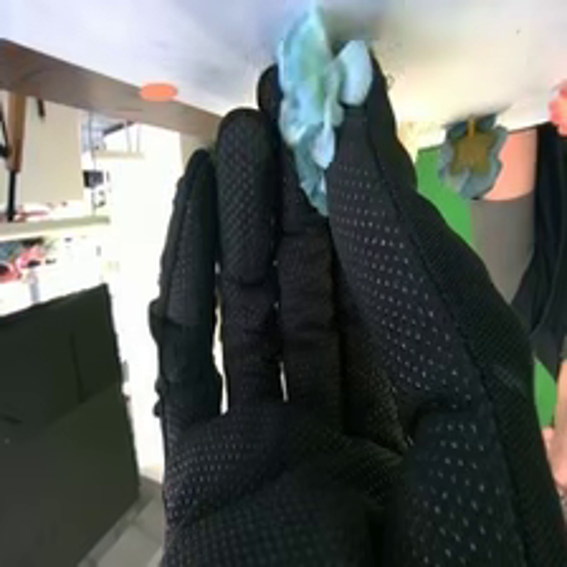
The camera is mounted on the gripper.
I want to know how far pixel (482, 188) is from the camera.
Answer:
Close to 0.219 m.
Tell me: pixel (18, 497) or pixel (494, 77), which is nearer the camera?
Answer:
I'd say pixel (494, 77).
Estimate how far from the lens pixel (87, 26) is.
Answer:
Depth: 0.075 m.
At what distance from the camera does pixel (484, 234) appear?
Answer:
Approximately 0.674 m.
